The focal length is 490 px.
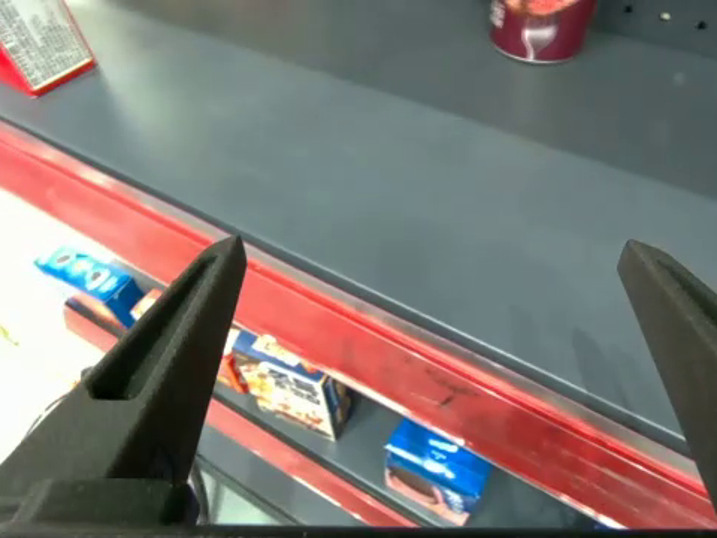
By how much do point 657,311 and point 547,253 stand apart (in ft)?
0.369

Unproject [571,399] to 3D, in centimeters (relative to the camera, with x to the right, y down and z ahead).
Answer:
(7.7, 4.8, 17.0)

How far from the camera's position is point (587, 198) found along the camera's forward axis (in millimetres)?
227

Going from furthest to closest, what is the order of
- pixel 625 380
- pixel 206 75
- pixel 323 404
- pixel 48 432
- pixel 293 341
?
1. pixel 323 404
2. pixel 206 75
3. pixel 293 341
4. pixel 625 380
5. pixel 48 432

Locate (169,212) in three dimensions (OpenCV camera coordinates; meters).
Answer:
(-0.091, -0.027, 0.245)

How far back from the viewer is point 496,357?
7.20 inches

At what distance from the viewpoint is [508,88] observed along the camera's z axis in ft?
0.944

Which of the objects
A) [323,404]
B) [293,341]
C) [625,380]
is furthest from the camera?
[323,404]

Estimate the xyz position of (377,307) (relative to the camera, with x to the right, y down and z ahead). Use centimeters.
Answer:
(0.8, 1.6, 20.5)

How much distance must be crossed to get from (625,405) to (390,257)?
0.110 meters

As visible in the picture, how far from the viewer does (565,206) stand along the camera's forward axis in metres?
0.225

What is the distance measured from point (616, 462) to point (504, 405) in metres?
0.043

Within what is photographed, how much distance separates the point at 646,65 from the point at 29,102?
387 mm

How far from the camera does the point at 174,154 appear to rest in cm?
27.2

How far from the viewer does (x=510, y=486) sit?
51.6cm

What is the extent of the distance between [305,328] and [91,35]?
29.1 cm

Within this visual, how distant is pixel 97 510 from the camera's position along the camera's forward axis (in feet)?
0.202

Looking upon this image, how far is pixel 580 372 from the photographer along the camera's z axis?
0.175 meters

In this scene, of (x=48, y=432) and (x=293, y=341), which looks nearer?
(x=48, y=432)

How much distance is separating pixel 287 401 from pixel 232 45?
1.159ft

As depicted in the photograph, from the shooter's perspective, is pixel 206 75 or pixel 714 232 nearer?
pixel 714 232

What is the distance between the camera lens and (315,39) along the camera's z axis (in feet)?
1.113

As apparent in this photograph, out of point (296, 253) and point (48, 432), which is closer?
point (48, 432)
